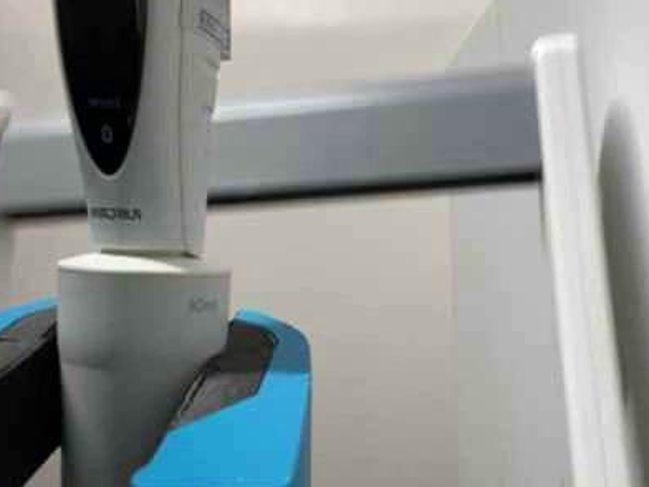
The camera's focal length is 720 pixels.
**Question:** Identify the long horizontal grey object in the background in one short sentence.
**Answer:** It is a grey bar or rail running between white uprights.

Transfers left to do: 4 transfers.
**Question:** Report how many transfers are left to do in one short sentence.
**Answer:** There are 4 transfers left to do.

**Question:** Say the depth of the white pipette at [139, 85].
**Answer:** Approx. 11.2 centimeters

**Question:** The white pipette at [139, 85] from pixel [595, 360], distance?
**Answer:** Approx. 20.2 centimeters

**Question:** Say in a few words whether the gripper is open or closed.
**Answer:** Closed around an object.

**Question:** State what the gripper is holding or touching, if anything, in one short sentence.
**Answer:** The gripper is holding a white electronic pipette by its grey lower part.

